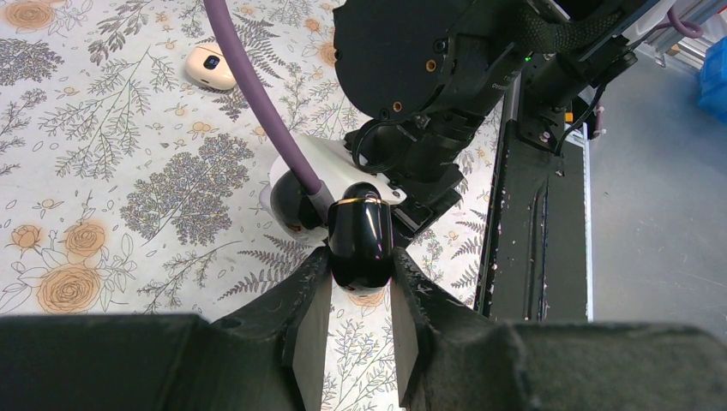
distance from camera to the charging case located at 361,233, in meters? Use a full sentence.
In camera coordinates, the charging case located at 361,233 has a depth of 0.121 m.
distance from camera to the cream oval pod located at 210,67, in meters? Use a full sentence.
In camera coordinates, the cream oval pod located at 210,67 has a depth of 0.372 m.
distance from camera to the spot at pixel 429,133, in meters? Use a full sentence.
In camera coordinates, the spot at pixel 429,133 has a depth of 0.224 m.
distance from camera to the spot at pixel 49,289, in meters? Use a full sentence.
In camera coordinates, the spot at pixel 49,289 has a depth of 0.276 m.
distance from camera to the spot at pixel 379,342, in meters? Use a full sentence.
In camera coordinates, the spot at pixel 379,342 has a depth of 0.332 m.
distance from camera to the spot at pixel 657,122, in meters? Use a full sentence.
In camera coordinates, the spot at pixel 657,122 has a depth of 0.612 m.
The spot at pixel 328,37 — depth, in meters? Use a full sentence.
From the lens, the spot at pixel 328,37 is about 0.472 m away.
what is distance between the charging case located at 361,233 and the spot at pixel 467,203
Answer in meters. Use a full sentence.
In the real scene, the charging case located at 361,233 and the spot at pixel 467,203 are separated by 0.328 m, point to point.
